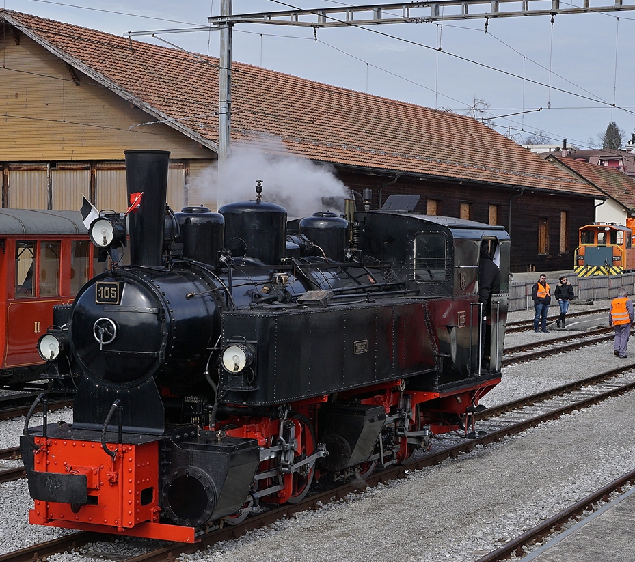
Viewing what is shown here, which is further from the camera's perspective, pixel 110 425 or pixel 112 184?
pixel 112 184

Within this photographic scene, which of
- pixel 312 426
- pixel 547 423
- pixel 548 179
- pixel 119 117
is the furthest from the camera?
pixel 548 179

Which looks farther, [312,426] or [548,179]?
[548,179]

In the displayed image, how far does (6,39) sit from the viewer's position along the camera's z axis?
2284cm

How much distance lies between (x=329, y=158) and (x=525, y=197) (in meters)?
14.1

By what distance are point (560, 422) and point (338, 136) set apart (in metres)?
14.0

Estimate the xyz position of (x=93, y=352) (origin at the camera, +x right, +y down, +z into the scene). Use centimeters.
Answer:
(-179, 57, 731)

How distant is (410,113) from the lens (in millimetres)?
33744

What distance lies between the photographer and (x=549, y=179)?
38.0 m

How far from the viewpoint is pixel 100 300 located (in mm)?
7278

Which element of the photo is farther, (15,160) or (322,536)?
(15,160)

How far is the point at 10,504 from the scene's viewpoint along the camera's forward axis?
8.29 metres

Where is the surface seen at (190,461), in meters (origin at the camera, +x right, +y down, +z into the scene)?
(-0.97, 1.38, 7.04)

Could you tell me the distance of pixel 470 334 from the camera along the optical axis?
34.9ft

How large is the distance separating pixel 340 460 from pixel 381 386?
95cm

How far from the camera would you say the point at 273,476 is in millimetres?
8009

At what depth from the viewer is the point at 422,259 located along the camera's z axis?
10266 millimetres

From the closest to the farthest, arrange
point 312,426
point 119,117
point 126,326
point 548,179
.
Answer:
point 126,326, point 312,426, point 119,117, point 548,179

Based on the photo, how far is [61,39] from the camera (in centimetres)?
2189

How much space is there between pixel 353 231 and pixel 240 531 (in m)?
3.84

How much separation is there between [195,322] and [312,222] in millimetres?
3016

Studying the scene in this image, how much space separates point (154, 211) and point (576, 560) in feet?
13.8

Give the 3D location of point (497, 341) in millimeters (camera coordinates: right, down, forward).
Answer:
(2198, 745, 11382)
